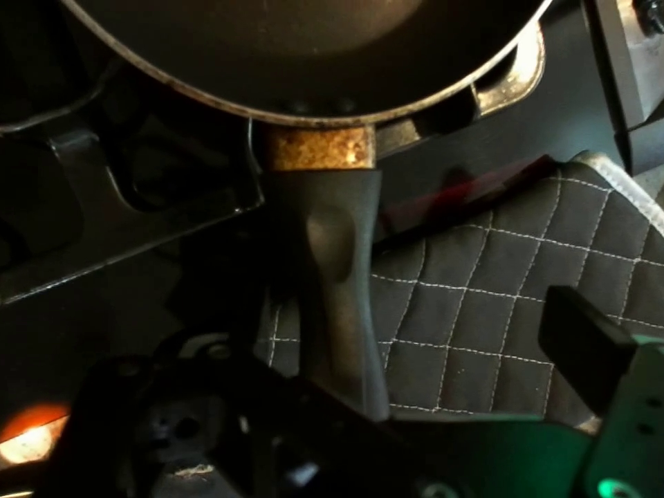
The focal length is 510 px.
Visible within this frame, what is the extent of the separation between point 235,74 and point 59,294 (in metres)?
0.145

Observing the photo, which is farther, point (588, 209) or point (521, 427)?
point (588, 209)

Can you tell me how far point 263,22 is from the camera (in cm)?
19.8

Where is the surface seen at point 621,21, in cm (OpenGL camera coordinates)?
(16.4, 13.0, -29.8)

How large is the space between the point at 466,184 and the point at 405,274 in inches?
2.61

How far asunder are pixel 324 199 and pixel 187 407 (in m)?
0.087

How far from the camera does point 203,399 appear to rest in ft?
0.362

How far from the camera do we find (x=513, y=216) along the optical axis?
0.905 feet

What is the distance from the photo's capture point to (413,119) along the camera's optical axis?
0.250 m

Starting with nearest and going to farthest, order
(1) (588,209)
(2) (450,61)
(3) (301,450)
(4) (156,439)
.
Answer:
(3) (301,450), (4) (156,439), (2) (450,61), (1) (588,209)

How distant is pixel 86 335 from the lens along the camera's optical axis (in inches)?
9.85

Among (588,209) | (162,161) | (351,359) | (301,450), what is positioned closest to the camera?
(301,450)

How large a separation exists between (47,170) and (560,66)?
0.910 ft

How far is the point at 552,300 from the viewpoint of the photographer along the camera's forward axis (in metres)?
0.156

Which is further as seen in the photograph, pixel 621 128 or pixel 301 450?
pixel 621 128

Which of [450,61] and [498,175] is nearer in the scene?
[450,61]

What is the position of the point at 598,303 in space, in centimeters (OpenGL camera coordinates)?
(15.6, -3.2, -30.6)

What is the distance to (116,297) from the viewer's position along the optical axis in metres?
0.251

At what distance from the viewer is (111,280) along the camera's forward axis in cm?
24.9

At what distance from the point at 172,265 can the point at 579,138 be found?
240 millimetres

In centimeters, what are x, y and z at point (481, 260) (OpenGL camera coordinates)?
(8.0, -0.6, -27.7)

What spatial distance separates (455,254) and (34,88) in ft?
0.691

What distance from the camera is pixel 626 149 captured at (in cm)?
31.1
